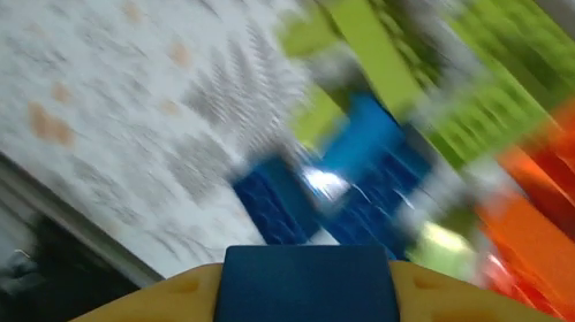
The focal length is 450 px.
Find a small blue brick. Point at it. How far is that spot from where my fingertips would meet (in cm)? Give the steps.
Where the fingertips would meet: at (304, 285), depth ~ 9.3 cm
Small blue brick: at (273, 196), depth ~ 27.3 cm
Forward = object depth - fingertip depth = 27.3 - 9.3 = 18.0 cm
Right of the fingertips ~ -1.6 cm
Down from the fingertips ~ 1.4 cm
Total distance = sqrt(forward**2 + right**2 + down**2) = sqrt(18.0**2 + (-1.6)**2 + 1.4**2) = 18.1 cm
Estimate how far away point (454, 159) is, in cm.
21.8
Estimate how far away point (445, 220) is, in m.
0.216
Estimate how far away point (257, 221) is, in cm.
28.2
